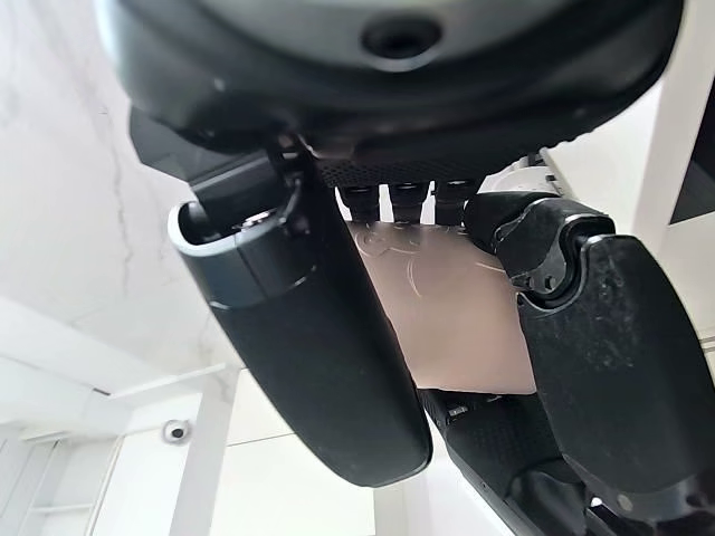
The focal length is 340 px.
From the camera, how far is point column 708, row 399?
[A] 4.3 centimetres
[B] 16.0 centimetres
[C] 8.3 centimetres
C
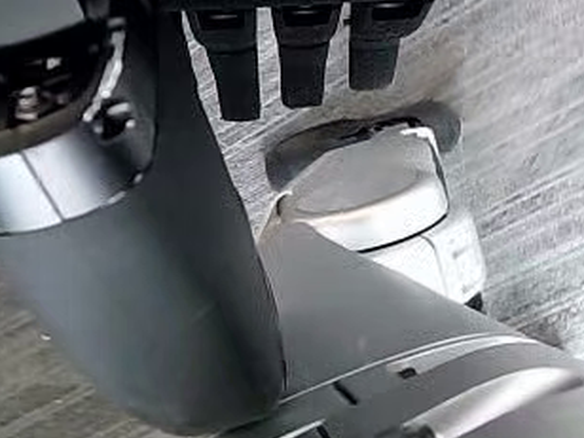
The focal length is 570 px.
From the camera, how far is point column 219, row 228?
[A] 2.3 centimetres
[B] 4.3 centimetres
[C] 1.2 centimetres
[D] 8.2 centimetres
D
